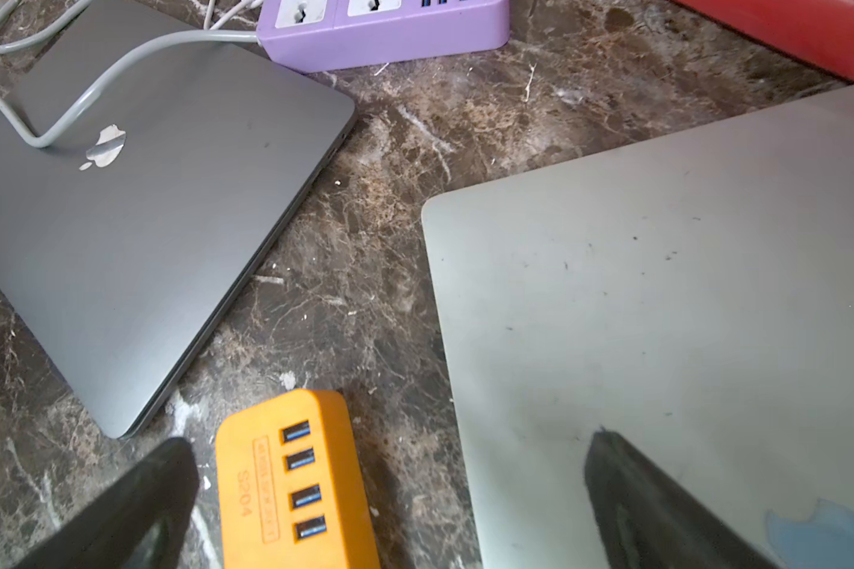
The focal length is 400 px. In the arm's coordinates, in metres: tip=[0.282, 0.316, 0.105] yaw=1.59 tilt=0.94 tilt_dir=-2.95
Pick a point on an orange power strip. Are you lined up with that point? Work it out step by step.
Orange power strip: at (294, 506)
Going straight down, the gripper lands at: (440, 448)
Gap right in the picture ≈ -0.053 m
Gap up in the picture ≈ -0.019 m
Picture right, in the arm's axes = (cos(yaw), sin(yaw)) = (cos(1.59), sin(1.59)) = (-0.019, 1.000)
Picture up, in the arm's axes = (-sin(yaw), cos(yaw)) = (-1.000, -0.019)
Move = gap right × picture right + gap up × picture up = -0.053 × (-0.019, 1.000) + (-0.019) × (-1.000, -0.019) = (0.020, -0.053) m
Goal = tip + move = (0.282, 0.316) + (0.020, -0.053) = (0.302, 0.263) m
Length of the move = √(0.020² + (-0.053)²) = 0.057 m
Lined up (within 0.02 m)? 0.057 ≥ 0.02, so no
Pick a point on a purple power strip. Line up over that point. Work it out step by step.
Purple power strip: at (318, 32)
Going straight down, the gripper lands at: (440, 448)
Gap right in the picture ≈ -0.061 m
Gap up in the picture ≈ 0.212 m
Picture right, in the arm's axes = (cos(yaw), sin(yaw)) = (cos(1.59), sin(1.59)) = (-0.019, 1.000)
Picture up, in the arm's axes = (-sin(yaw), cos(yaw)) = (-1.000, -0.019)
Move = gap right × picture right + gap up × picture up = -0.061 × (-0.019, 1.000) + 0.212 × (-1.000, -0.019) = (-0.211, -0.065) m
Goal = tip + move = (0.282, 0.316) + (-0.211, -0.065) = (0.071, 0.251) m
Length of the move = √((-0.211)² + (-0.065)²) = 0.221 m
Already lined up (within 0.02 m)? 0.221 ≥ 0.02, so no
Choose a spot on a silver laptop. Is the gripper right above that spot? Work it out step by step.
Silver laptop: at (122, 250)
Going straight down, the gripper lands at: (440, 448)
Gap right in the picture ≈ -0.186 m
Gap up in the picture ≈ 0.097 m
Picture right, in the arm's axes = (cos(yaw), sin(yaw)) = (cos(1.59), sin(1.59)) = (-0.019, 1.000)
Picture up, in the arm's axes = (-sin(yaw), cos(yaw)) = (-1.000, -0.019)
Move = gap right × picture right + gap up × picture up = -0.186 × (-0.019, 1.000) + 0.097 × (-1.000, -0.019) = (-0.093, -0.188) m
Goal = tip + move = (0.282, 0.316) + (-0.093, -0.188) = (0.189, 0.128) m
Length of the move = √((-0.093)² + (-0.188)²) = 0.210 m
Lined up (within 0.02 m)? 0.210 ≥ 0.02, so no
